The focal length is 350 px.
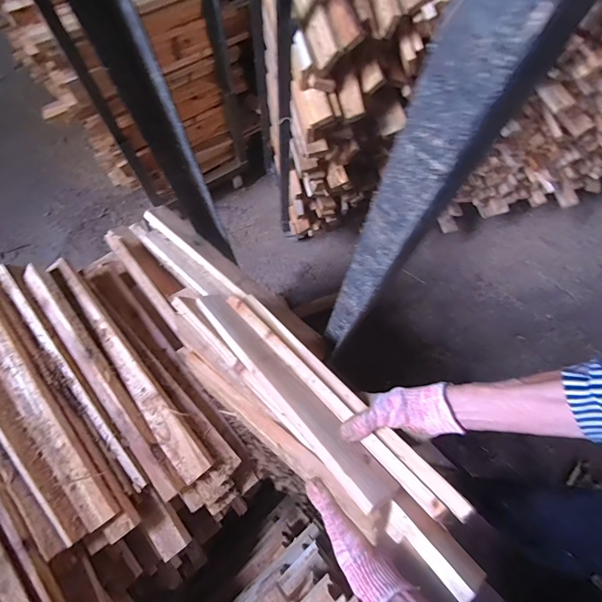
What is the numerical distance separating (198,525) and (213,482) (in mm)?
346

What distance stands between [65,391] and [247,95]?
1.224m

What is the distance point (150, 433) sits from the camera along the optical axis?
60.6 centimetres

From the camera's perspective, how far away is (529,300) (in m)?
1.607

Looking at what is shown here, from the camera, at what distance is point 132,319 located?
73.0cm

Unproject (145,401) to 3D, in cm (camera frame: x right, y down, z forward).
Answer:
(-27.3, 17.5, 62.0)

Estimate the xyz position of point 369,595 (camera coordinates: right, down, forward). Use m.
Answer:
(0.076, 0.326, 0.391)

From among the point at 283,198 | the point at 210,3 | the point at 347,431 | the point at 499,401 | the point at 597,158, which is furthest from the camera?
the point at 597,158

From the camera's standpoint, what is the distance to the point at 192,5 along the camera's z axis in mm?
1018

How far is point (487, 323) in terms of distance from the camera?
1.543 m

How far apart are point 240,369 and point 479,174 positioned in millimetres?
1282

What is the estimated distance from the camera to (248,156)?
1626 mm

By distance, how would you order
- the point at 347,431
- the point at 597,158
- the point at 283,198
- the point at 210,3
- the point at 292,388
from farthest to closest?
the point at 597,158, the point at 283,198, the point at 210,3, the point at 292,388, the point at 347,431

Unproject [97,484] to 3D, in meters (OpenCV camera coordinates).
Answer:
(-0.329, 0.296, 0.570)

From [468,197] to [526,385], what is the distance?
127.5cm

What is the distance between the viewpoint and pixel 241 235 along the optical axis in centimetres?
164.8

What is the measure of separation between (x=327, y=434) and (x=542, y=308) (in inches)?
61.36

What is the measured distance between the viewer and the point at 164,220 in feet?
2.554

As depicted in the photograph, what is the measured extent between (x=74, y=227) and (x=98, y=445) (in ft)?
4.586

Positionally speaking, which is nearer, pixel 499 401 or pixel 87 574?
pixel 499 401

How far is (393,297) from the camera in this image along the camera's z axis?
1560 mm

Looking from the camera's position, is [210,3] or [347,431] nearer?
[347,431]

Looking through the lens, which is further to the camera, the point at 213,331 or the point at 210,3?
the point at 210,3
